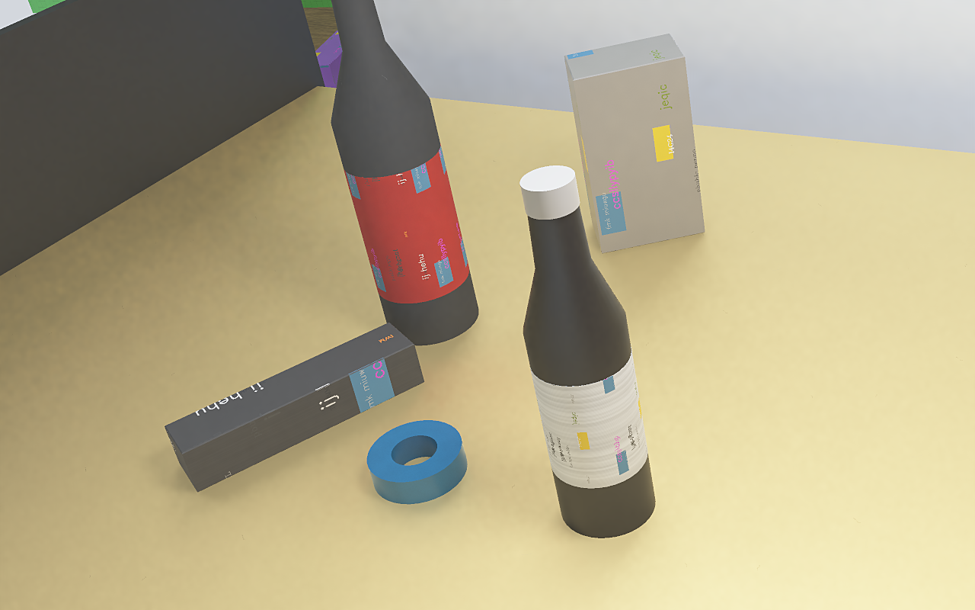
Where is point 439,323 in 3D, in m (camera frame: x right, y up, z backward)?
(-0.038, -0.015, -0.967)

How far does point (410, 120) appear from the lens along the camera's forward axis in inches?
34.89

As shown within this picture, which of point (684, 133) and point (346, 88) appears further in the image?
point (684, 133)

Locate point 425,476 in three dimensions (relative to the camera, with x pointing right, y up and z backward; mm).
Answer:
(-41, -112, -804)

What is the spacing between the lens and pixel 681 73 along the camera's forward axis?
96.9cm

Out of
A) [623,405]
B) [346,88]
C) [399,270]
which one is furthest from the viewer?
[399,270]

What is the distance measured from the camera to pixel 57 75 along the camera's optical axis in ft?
4.120

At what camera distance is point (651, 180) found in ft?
3.327

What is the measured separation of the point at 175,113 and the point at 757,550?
91.1 cm

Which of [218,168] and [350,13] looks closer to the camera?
[350,13]

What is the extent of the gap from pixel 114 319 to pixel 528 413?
44.6 cm

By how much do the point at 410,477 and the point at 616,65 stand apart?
37.8cm

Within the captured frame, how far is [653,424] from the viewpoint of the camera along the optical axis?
2.738 ft

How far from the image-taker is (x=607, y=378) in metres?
0.691

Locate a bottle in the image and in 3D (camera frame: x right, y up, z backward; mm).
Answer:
[583,369], at (53, -36, -684)

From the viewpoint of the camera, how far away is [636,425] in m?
0.722

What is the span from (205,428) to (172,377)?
0.153 metres

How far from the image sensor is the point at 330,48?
2087 millimetres
